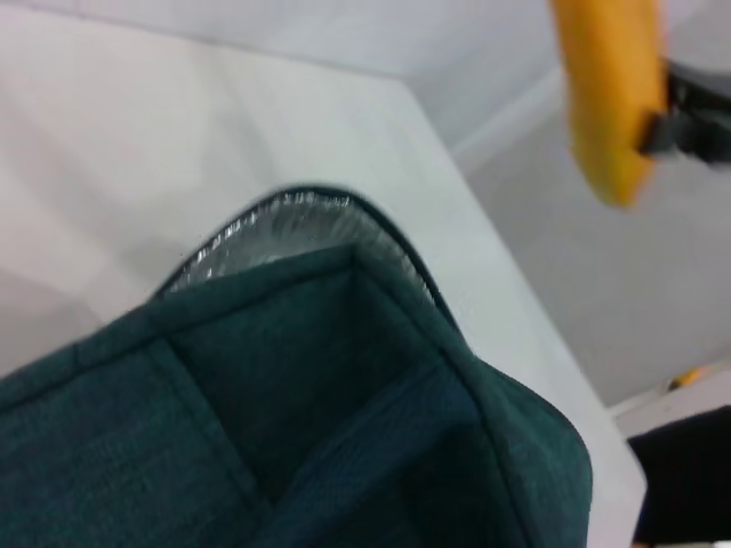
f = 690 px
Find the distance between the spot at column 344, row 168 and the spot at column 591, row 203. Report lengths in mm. 809 millimetres or so.
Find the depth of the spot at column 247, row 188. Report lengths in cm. Around 49 centimetres.
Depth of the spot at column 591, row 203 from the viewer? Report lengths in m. Roughly 1.31 metres.
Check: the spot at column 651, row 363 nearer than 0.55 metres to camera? No
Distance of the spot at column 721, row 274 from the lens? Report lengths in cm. 125 centimetres.
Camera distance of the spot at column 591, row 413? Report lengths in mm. The spot at column 591, row 413 sits about 794 millimetres away.
